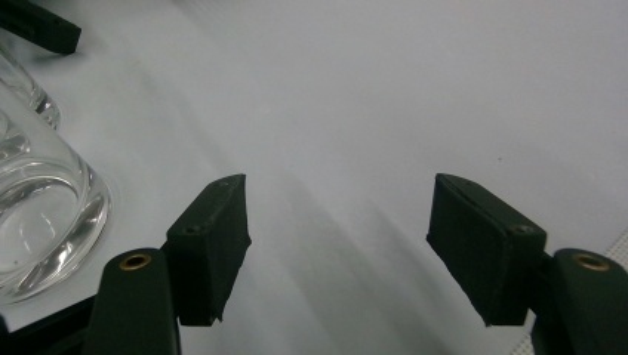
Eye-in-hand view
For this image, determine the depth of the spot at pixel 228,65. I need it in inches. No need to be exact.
7
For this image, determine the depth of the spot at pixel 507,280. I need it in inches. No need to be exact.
3
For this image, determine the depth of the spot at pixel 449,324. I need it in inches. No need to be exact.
4
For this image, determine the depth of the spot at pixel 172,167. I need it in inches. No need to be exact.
6
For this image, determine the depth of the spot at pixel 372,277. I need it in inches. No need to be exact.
5
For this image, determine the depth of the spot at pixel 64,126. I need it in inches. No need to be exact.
7
